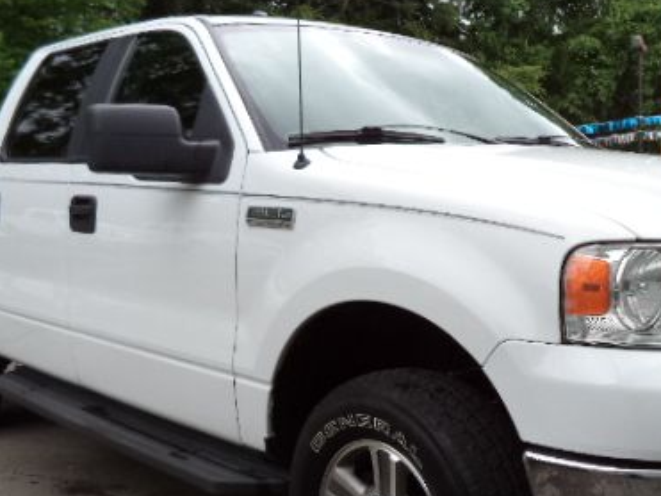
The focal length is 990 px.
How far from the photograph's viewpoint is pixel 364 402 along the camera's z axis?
2.63 metres

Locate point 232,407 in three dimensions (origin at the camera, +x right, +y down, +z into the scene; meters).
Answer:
(-0.31, 0.51, 3.15)

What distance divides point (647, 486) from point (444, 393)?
604 mm

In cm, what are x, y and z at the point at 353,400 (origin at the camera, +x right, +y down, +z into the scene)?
(6, 41, 268)

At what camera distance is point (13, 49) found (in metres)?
19.3

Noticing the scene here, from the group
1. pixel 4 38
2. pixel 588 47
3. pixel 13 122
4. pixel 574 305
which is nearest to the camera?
pixel 574 305

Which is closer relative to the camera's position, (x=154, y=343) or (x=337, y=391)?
(x=337, y=391)

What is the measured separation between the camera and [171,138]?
3112mm

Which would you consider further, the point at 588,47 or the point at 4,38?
the point at 588,47

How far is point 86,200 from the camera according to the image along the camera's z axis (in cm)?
389

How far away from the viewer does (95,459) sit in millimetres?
4957

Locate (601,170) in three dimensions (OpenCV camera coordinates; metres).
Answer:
(0.76, -0.22, 2.75)

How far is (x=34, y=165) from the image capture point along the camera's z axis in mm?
4432

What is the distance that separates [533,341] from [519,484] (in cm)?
37

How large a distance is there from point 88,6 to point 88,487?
54.4 ft

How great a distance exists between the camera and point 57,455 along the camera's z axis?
503 centimetres

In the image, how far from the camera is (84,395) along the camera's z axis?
13.8 ft

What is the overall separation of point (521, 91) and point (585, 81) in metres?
33.6

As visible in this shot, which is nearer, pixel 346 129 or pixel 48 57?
pixel 346 129

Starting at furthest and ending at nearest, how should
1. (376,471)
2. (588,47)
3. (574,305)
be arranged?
(588,47), (376,471), (574,305)

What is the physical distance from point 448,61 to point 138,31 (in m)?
1.25

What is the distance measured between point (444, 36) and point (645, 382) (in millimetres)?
30174

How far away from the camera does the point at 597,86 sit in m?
36.3
